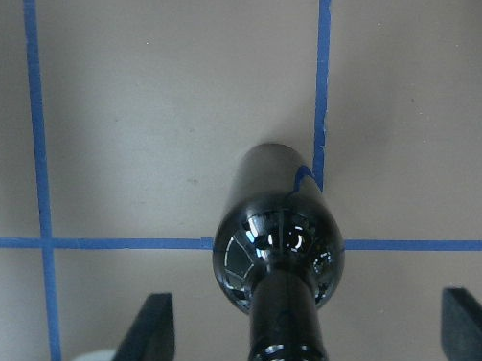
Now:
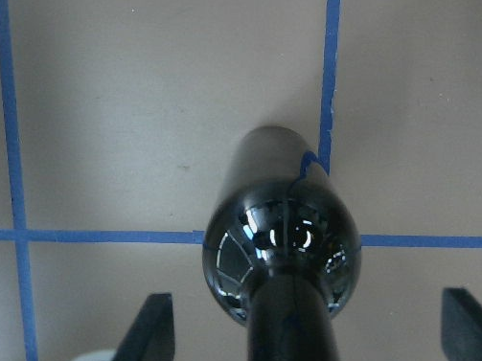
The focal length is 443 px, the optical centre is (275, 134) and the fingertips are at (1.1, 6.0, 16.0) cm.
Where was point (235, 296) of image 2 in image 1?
[240, 289]
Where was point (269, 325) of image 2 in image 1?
[267, 312]
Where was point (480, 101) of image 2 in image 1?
[457, 118]
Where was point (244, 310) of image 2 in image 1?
[248, 301]
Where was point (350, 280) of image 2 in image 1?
[334, 276]
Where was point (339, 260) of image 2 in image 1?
[325, 260]
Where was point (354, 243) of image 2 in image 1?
[337, 245]
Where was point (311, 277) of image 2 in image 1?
[301, 273]
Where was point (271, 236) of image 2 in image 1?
[269, 238]
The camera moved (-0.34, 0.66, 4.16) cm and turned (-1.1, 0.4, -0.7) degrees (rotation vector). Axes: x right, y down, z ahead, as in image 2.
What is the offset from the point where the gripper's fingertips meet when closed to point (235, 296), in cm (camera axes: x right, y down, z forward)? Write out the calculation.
In image 1: (240, 289)
Lens distortion: small
Without the rotation = (240, 289) rotated by (1.1, -0.4, 0.7) degrees = (235, 279)
Disparity in y = 279 - 296 = -17 px
Pixels from centre = 279 - 134 = 145 px
Depth = (focal length × move down - pixels from centre × move ahead) / disparity = (443 × 0.66 - 145 × 4.16) / (-17) = (292.38 - 603.2) / (-17) = -310.82 / (-17) = 18.3 cm
Right of the camera = (x - centre x) × depth / focal length = (235 - 275) × 18.3 / 443 = -1.7 cm
Down from the camera = (y - centre y) × depth / focal length = (296 - 134) × 18.3 / 443 = 6.7 cm
Offset = (right, down, depth) - fingertips = (-1.7, 6.7, 18.3) - (1.1, 6.0, 16.0) = (-2.8, 0.7, 2.3) cm
Would the fingertips close on that exact spot? no
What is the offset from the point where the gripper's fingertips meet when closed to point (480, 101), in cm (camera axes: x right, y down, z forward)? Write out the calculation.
In image 1: (457, 118)
Lens distortion: small
Without the rotation = (457, 118) rotated by (1.1, -0.4, 0.7) degrees = (454, 112)
Disparity in x = 454 - 480 = -26 px
Pixels from centre = 454 - 275 = 179 px
Depth = (focal length × move right - pixels from centre × move ahead) / disparity = (443 × (-0.34) - 179 × 4.16) / (-26) = (-150.62 - 744.64) / (-26) = -895.26 / (-26) = 34.4 cm
Right of the camera = (x - centre x) × depth / focal length = (480 - 275) × 34.4 / 443 = 15.9 cm
Down from the camera = (y - centre y) × depth / focal length = (101 - 134) × 34.4 / 443 = -2.6 cm
Offset = (right, down, depth) - fingertips = (15.9, -2.6, 34.4) - (1.1, 6.0, 16.0) = (14.8, -8.6, 18.4) cm
Would the fingertips close on that exact spot? no
